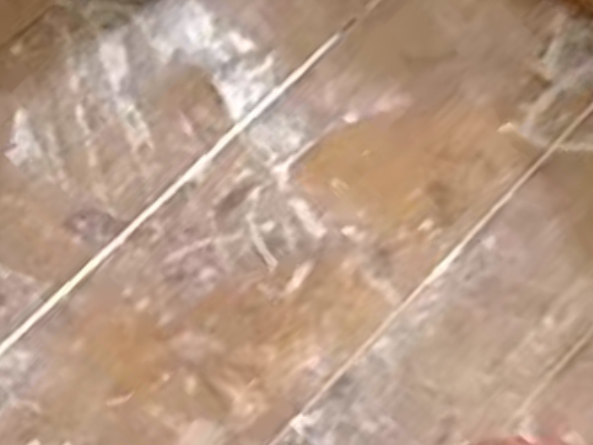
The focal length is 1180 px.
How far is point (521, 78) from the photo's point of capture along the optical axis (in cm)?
66.4

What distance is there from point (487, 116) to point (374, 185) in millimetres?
75

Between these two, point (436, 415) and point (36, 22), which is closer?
point (436, 415)

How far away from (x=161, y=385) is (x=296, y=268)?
0.306ft

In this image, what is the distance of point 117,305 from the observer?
619 millimetres

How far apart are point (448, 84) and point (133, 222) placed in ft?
0.630

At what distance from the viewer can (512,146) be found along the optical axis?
654 mm

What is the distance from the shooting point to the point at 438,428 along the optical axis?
0.607m

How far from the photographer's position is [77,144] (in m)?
0.648

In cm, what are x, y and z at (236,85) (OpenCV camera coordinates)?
(-3.4, -7.7, 66.6)

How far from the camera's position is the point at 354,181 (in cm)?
64.7

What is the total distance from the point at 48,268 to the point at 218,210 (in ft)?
0.314

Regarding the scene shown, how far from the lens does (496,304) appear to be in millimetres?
632

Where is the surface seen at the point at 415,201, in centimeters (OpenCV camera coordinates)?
(6.4, -1.2, 64.3)

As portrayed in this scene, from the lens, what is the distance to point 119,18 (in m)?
0.679

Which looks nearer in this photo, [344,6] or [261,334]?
[261,334]

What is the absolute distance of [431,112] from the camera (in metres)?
0.660

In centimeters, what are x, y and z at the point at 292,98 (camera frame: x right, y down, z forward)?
(-0.2, -7.0, 66.6)

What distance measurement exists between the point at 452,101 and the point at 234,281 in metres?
0.159

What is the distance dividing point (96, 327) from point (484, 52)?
26.3 centimetres
